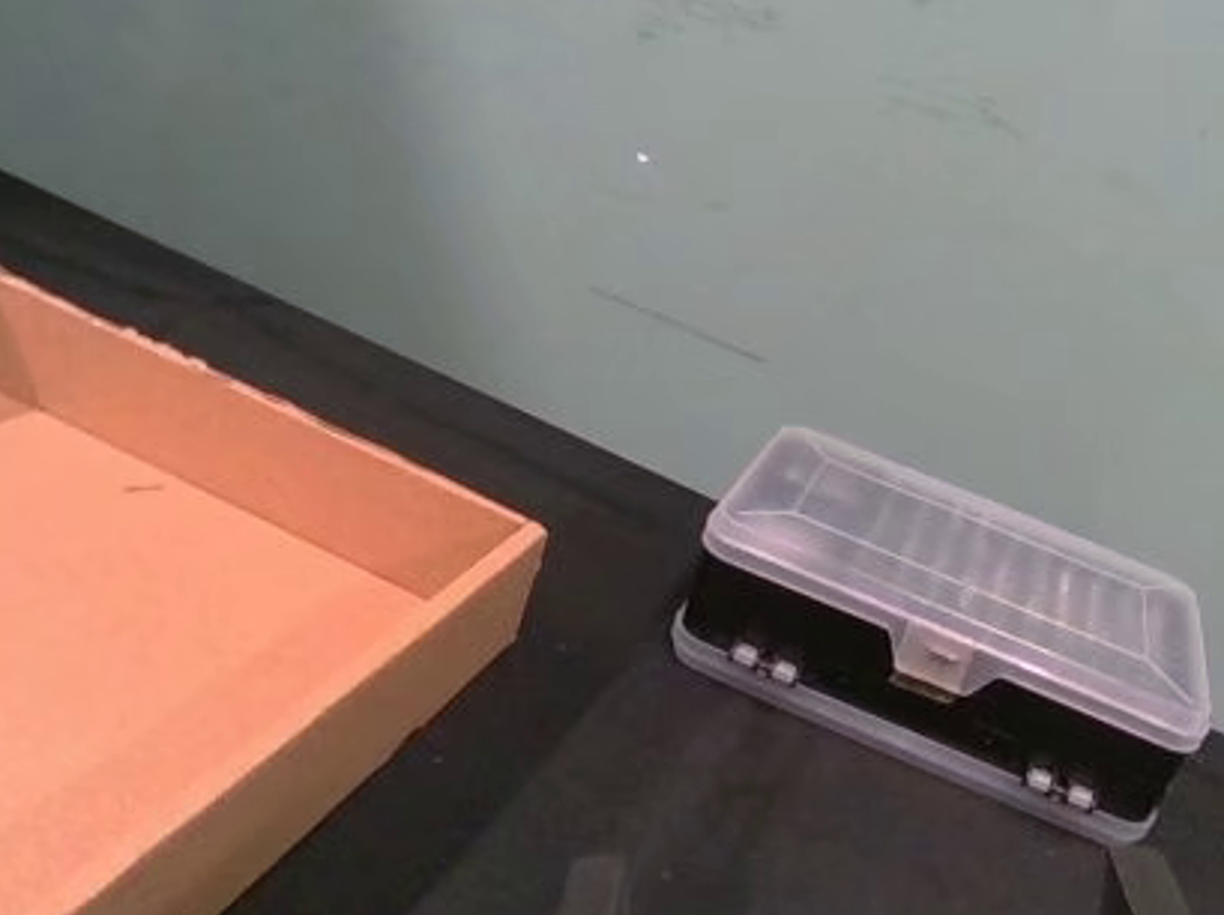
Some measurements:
Measured along its longest side, the box @ column 1010, row 656 is about 5.9 in.
